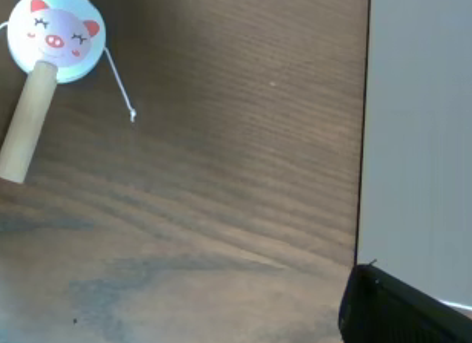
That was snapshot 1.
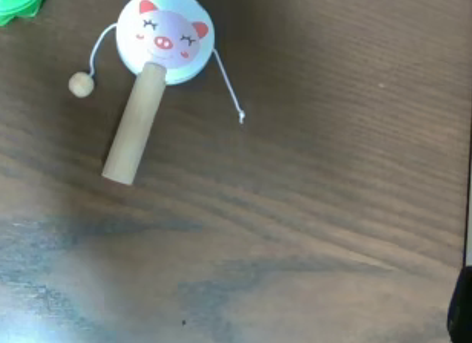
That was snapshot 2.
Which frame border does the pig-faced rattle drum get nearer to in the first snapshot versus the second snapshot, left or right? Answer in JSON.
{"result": "left"}

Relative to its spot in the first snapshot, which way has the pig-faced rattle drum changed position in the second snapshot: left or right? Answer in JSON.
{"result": "right"}

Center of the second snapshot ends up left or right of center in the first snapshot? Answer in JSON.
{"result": "left"}

